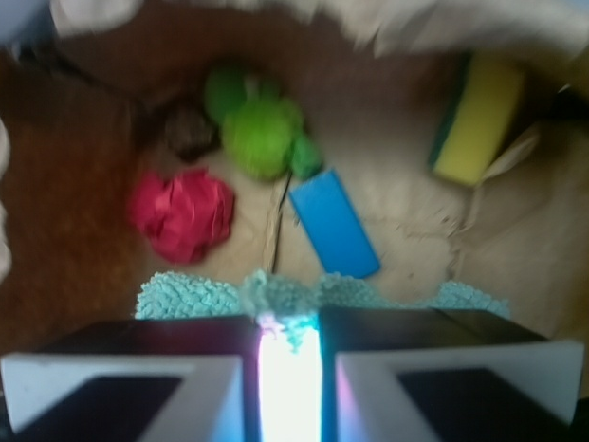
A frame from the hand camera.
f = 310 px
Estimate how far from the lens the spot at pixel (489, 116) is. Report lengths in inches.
~5.6in.
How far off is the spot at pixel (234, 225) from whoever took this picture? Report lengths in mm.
~201mm.
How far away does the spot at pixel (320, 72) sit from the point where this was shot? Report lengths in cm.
~17.8cm.
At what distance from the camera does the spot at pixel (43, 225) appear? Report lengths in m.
~0.147m.
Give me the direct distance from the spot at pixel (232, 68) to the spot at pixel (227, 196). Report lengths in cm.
~7.1cm.
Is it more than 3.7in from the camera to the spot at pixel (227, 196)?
Yes.
